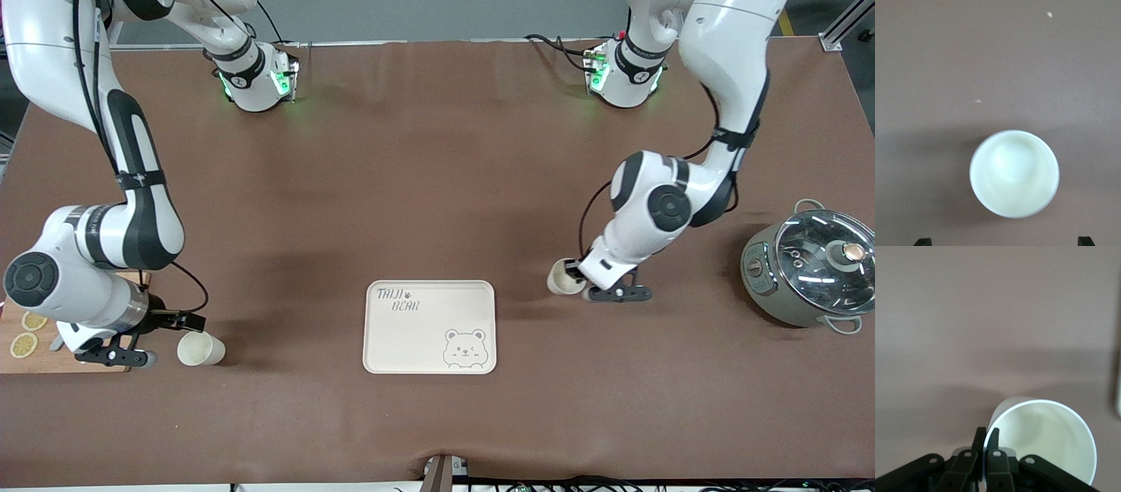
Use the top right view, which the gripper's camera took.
**Question:** Quick one: gripper-relative move to the cup at (1014, 174), all three components? Answer in a sentence.
**Answer:** Travel 0.4 cm right, 2.2 cm up and 10.8 cm forward.

